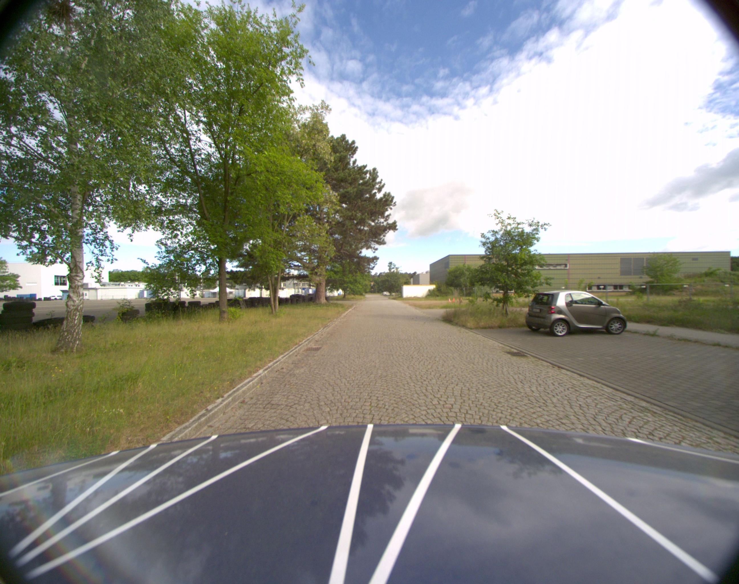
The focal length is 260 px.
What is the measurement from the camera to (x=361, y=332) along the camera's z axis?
10.8 metres

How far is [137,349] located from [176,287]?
277 inches

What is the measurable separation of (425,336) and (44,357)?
987cm

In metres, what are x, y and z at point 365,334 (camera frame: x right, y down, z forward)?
(-0.21, 1.57, 10.28)

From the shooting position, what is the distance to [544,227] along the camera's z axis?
11768 mm

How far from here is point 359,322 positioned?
1460 cm

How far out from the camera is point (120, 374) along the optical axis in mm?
4509

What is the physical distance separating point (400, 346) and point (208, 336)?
225 inches

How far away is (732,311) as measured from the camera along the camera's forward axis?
1032 cm

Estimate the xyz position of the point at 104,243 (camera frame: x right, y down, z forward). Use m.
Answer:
(-7.93, -1.52, 7.72)

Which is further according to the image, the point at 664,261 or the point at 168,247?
the point at 664,261

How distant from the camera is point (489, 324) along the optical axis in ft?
36.9

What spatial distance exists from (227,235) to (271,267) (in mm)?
2457

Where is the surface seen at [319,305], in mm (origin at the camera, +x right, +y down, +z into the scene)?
(-4796, 960, 24225)

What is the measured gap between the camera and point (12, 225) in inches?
212

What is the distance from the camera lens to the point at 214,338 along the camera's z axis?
801 cm

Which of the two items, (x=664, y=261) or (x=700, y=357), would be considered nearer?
(x=700, y=357)

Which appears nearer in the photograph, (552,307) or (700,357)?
(700,357)

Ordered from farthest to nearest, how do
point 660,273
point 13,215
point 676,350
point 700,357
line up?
1. point 660,273
2. point 676,350
3. point 700,357
4. point 13,215

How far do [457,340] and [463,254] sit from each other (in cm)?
5914

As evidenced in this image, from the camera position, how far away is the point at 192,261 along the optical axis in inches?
373

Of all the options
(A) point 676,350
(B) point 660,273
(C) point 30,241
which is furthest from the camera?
(B) point 660,273

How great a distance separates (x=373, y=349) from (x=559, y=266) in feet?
239
